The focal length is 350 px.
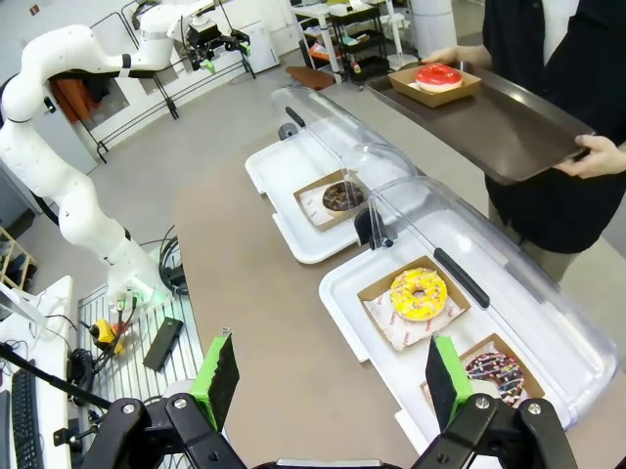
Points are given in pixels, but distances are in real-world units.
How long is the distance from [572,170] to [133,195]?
312.3 cm

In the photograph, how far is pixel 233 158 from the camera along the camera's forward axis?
1.038 metres

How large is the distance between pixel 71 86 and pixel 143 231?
81.50 inches

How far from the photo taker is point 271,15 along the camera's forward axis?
11.516 ft

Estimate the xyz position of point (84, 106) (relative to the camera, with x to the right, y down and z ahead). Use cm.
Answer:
(-249.4, -149.7, 310.0)

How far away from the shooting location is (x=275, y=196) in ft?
2.793

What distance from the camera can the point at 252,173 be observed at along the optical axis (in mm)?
913

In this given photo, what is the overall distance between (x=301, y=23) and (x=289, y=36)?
2.622 ft

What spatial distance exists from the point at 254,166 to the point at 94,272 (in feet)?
7.034

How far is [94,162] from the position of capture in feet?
11.195

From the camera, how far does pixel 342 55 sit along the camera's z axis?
2890mm

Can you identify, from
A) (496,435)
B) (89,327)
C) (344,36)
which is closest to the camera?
(496,435)

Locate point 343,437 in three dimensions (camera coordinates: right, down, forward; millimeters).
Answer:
(45, 290, 477)

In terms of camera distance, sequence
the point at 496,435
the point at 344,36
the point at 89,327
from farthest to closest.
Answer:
the point at 344,36
the point at 89,327
the point at 496,435

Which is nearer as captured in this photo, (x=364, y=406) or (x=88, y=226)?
(x=364, y=406)

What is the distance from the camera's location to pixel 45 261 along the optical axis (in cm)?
275.9

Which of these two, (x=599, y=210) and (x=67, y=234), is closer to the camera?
(x=599, y=210)

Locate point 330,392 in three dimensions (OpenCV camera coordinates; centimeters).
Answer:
(2.6, 23.6, 53.0)

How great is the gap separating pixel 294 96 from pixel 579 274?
1481mm

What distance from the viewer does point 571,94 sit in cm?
41.3

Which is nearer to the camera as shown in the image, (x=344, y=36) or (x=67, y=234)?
(x=67, y=234)

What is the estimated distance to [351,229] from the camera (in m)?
0.708

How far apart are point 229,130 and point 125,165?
4.062 ft
